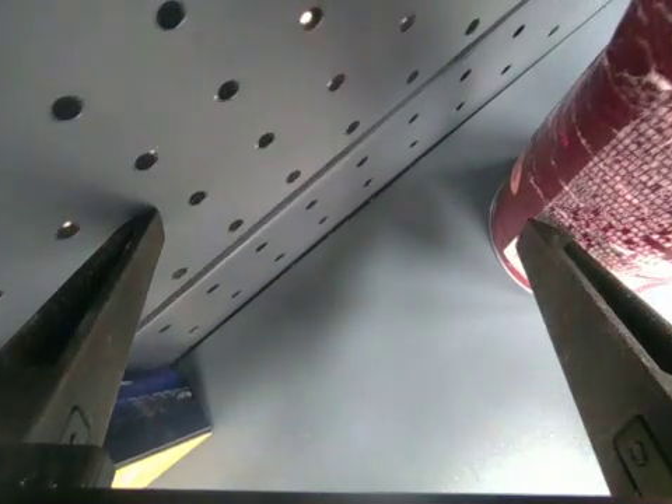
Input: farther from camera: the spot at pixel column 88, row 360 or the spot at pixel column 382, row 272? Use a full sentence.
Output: Measured from the camera, the farther of the spot at pixel column 88, row 360 and the spot at pixel column 382, row 272 is the spot at pixel column 382, row 272.
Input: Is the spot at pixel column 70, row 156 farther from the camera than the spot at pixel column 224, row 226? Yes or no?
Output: No.
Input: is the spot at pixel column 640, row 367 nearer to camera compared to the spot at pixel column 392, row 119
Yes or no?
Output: Yes.
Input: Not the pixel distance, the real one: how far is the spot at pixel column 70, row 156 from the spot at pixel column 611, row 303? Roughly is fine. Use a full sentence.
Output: The real-world distance between the spot at pixel column 70, row 156 and the spot at pixel column 611, row 303 is approximately 115mm.
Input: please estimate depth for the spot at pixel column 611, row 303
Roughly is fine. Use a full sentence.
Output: The camera depth at the spot at pixel column 611, row 303 is 99mm.
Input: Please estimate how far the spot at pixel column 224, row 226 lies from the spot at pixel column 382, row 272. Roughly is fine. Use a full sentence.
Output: The Euclidean distance from the spot at pixel column 224, row 226 to the spot at pixel column 382, row 272 measures 88mm.
